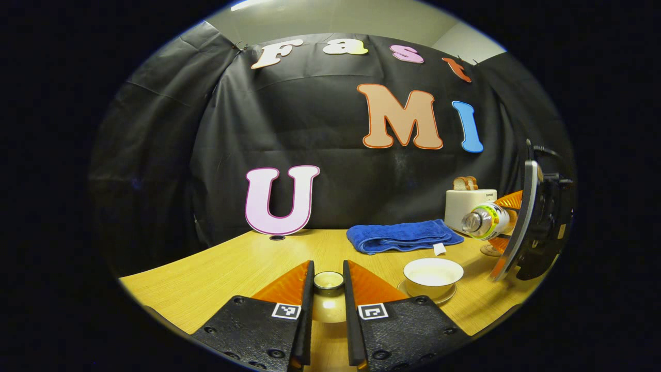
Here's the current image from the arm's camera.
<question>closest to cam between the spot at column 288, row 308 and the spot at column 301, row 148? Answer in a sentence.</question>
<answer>The nearer one is the spot at column 288, row 308.</answer>
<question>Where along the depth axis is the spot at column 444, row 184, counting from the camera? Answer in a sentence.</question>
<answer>The depth is 55.3 centimetres.</answer>
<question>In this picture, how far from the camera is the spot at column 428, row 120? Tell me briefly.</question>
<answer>53.3 centimetres, roughly.</answer>
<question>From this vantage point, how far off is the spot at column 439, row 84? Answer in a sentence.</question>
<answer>I'd estimate 51.5 centimetres.</answer>
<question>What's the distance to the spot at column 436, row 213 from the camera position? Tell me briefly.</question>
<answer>About 56.8 centimetres from the camera.</answer>
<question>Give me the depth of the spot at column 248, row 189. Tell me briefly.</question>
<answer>About 56.5 centimetres.</answer>
